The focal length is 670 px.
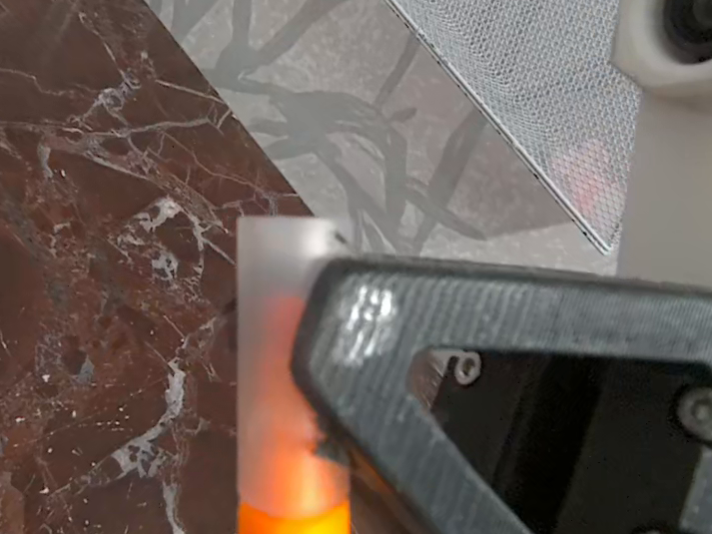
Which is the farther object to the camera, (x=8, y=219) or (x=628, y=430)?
(x=8, y=219)

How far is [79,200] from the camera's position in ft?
1.513

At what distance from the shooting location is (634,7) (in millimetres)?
144

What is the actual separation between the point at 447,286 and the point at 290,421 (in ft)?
0.084

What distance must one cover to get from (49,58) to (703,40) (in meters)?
0.514

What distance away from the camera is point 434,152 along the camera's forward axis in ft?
2.279

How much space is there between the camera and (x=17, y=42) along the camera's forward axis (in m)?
0.507

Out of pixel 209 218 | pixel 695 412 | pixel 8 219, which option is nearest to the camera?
pixel 695 412

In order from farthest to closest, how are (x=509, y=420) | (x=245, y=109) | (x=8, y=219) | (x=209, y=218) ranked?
(x=245, y=109) → (x=209, y=218) → (x=8, y=219) → (x=509, y=420)

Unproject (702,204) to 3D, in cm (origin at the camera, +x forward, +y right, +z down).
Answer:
(14.6, 7.1, -1.2)

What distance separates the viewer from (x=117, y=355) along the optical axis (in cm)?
40.9

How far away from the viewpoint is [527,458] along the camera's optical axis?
0.127m

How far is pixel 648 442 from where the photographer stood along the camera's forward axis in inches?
4.25

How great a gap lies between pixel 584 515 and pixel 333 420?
53 millimetres

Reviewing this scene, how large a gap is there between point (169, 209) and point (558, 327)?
46.8 cm

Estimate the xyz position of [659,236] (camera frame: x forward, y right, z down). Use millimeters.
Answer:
(152, 65, -6)

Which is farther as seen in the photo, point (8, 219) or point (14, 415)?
point (8, 219)

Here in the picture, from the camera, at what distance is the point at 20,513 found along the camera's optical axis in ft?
1.036

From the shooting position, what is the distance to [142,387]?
409 mm

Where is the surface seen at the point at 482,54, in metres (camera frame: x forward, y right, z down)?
(0.560, 0.101, -0.164)

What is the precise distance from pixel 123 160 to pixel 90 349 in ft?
0.579

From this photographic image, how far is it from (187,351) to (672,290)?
1.280ft

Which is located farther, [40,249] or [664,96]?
[40,249]
